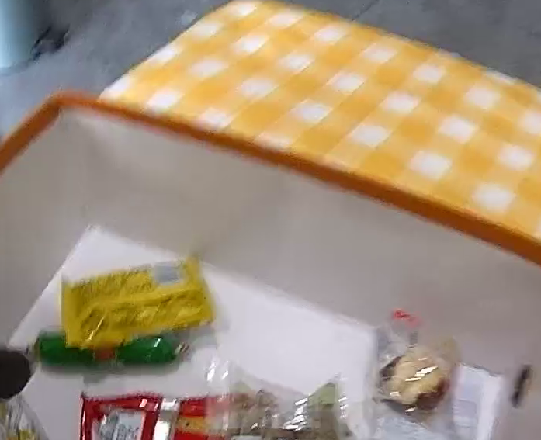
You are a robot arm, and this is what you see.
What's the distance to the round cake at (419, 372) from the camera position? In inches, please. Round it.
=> 11in or so.
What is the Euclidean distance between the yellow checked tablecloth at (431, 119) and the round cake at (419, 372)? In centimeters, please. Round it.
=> Estimated: 27cm.
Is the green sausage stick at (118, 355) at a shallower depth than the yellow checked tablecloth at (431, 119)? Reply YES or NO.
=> YES.
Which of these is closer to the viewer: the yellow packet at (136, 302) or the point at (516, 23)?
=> The nearer one is the yellow packet at (136, 302).
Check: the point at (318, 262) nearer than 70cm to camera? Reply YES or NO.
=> YES.
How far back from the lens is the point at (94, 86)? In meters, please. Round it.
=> Somewhere near 1.22m.
